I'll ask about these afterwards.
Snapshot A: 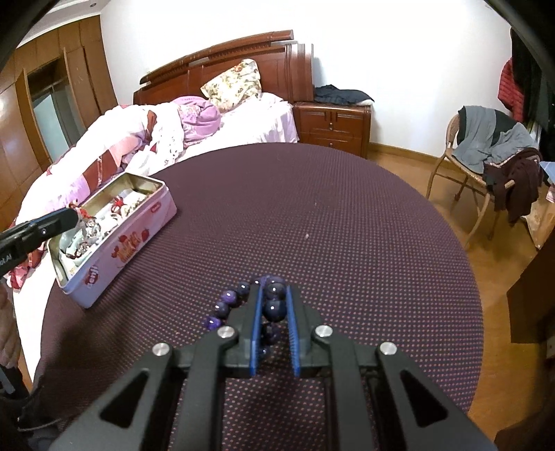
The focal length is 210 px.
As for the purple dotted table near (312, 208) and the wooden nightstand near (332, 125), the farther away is the wooden nightstand.
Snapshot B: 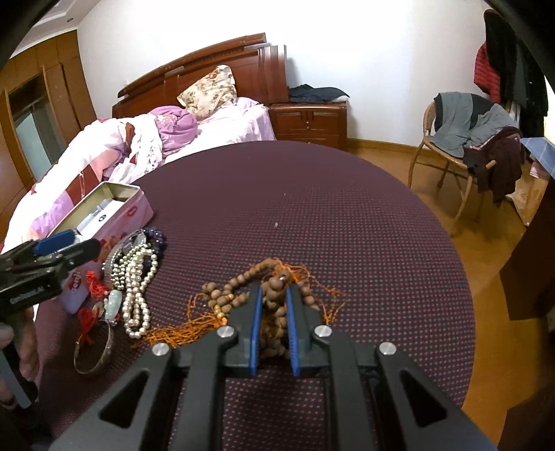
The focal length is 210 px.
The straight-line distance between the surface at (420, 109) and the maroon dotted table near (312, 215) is 190 centimetres.
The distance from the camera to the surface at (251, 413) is 10 centimetres.
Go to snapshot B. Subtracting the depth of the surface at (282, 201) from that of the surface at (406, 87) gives 89 centimetres.
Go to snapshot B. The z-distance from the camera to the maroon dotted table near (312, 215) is 22 centimetres.
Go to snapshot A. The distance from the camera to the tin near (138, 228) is 24 centimetres.
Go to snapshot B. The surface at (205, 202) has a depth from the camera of 28 centimetres.
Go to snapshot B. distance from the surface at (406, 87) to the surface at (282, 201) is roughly 183 centimetres
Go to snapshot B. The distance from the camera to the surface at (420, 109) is 122 centimetres.
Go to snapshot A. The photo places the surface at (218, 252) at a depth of 22 centimetres.
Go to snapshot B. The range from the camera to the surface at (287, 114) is 129 centimetres.
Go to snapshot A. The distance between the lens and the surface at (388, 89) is 119 centimetres.
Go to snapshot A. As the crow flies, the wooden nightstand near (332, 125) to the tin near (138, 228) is 140 centimetres.
